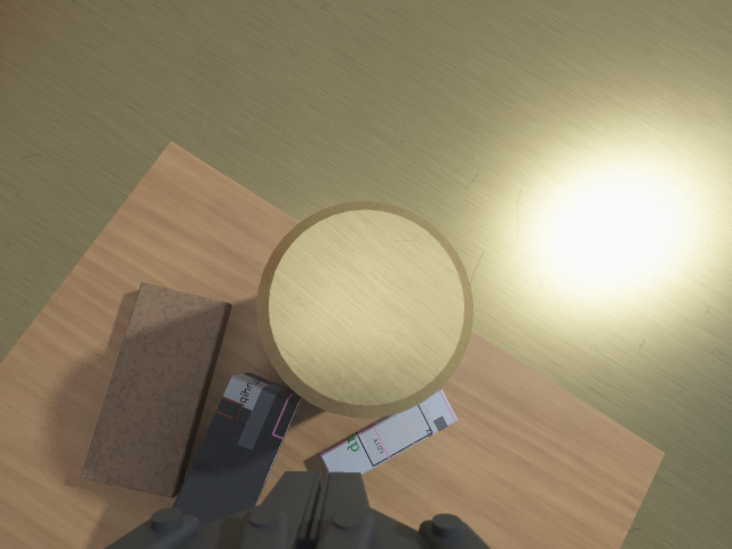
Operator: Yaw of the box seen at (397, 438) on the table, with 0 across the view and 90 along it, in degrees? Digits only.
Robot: 27
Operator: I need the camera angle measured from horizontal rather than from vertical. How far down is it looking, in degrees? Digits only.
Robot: 79
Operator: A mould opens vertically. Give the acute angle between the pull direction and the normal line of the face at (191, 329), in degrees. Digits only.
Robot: 0
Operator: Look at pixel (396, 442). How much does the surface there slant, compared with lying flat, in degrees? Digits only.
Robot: 0
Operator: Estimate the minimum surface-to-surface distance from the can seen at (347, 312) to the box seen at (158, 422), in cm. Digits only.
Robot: 2.9
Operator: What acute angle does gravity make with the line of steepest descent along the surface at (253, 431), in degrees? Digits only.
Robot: 90
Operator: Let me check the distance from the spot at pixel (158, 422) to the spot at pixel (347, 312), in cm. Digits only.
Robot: 14.2
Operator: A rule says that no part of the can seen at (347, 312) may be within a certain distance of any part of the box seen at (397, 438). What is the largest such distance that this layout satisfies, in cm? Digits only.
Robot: 1.5
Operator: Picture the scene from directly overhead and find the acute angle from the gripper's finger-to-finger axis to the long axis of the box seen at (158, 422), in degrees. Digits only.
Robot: 78
